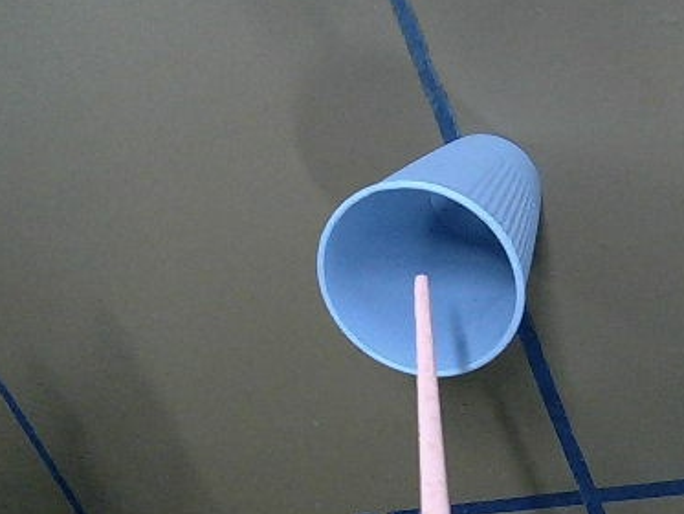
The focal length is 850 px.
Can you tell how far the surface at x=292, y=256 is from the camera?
18.7 inches

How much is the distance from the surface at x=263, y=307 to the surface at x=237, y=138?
4.0 inches

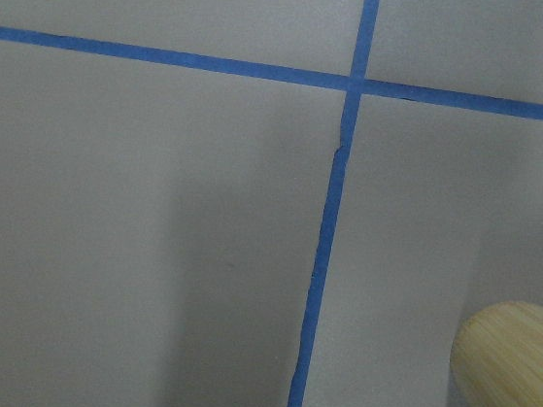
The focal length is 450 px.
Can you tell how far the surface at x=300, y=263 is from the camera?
12.2 inches

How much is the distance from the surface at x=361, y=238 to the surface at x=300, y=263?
1.8 inches

